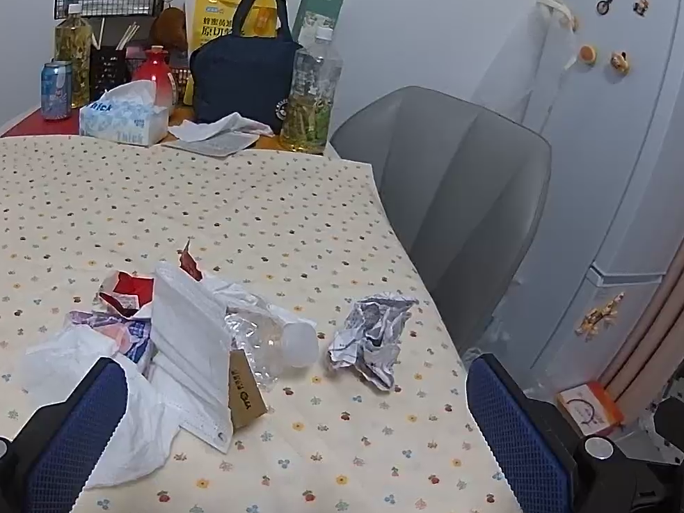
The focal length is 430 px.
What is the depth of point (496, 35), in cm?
110.6
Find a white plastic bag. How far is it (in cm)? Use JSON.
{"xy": [138, 433], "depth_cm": 22.6}
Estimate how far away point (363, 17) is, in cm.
105.1
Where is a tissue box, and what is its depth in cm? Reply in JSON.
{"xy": [122, 119], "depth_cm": 63.7}
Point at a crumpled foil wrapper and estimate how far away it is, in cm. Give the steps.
Location: (372, 335)
Edge pixels: (359, 376), (379, 295)
Size in pixels = sqrt((379 - 359)^2 + (376 - 295)^2) = 83 px
True size ≈ 6.6 cm
Depth = focal length * true size / size in pixels = 430 * 6.6 / 83 = 34.2 cm
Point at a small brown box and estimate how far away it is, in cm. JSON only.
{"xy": [245, 394], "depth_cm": 25.7}
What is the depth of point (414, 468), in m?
0.260
